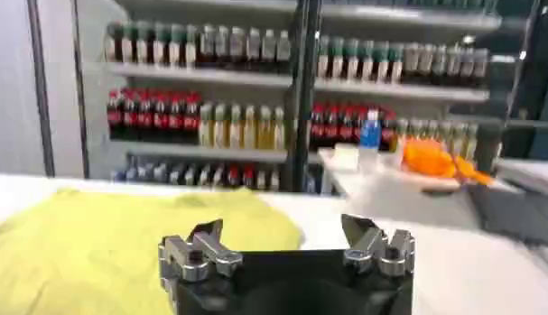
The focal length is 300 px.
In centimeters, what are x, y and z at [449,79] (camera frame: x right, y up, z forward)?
(90.3, 39.9, 150.3)

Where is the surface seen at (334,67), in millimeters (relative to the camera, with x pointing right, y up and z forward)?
(288, 429, 1404)

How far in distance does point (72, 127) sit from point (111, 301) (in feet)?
6.600

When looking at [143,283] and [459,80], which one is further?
[459,80]

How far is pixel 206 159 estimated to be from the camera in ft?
5.301

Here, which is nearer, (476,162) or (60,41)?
(476,162)

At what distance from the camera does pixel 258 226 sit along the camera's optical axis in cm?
56.4

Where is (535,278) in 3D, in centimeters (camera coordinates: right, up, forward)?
(41.9, -19.3, 46.2)

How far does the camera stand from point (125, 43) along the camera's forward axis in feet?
4.336

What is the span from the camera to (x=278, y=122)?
4.666ft

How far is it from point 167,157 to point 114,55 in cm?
55.6

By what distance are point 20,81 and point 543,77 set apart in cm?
387.4

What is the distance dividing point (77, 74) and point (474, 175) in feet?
5.191

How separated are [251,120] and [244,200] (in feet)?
2.611

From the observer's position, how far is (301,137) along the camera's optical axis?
132.9 centimetres

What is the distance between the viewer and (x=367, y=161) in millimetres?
959

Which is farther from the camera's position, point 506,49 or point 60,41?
point 60,41

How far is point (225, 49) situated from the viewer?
4.440 feet

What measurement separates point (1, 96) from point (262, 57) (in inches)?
70.39

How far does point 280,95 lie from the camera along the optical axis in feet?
5.561

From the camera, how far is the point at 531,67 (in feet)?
7.735

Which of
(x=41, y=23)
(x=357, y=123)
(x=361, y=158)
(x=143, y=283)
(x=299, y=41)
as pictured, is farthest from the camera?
(x=41, y=23)

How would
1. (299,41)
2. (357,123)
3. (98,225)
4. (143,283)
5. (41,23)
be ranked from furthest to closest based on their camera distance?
(41,23) > (357,123) > (299,41) > (98,225) > (143,283)
